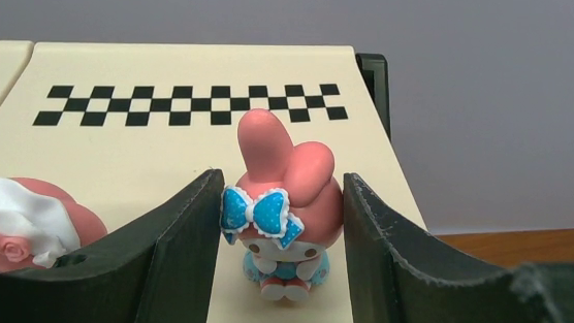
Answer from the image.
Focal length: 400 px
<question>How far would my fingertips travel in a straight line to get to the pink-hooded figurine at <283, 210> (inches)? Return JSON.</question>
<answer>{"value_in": 0.8}</answer>
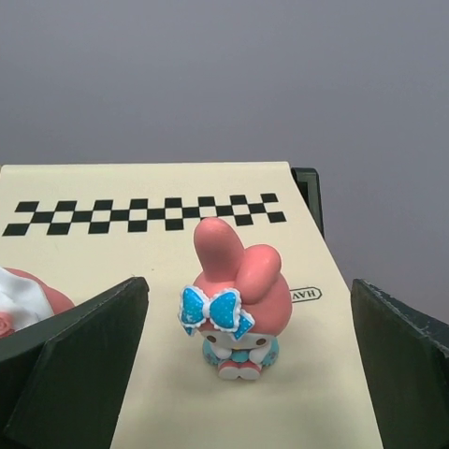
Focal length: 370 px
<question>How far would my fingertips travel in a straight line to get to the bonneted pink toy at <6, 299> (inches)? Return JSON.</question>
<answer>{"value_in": 3.3}</answer>
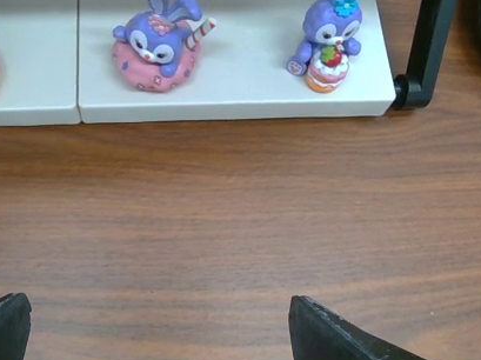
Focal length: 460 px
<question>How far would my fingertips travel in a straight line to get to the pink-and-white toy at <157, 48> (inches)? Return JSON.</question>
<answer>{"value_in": 7.4}</answer>
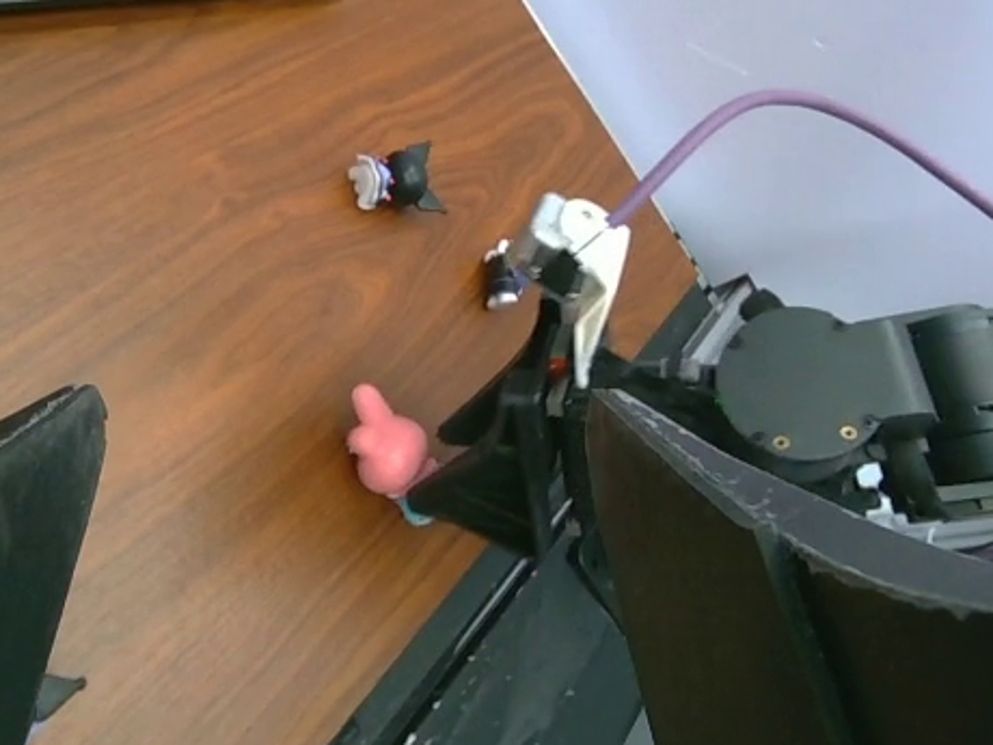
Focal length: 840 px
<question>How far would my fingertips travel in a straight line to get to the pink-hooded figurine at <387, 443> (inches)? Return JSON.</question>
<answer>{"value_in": 11.7}</answer>
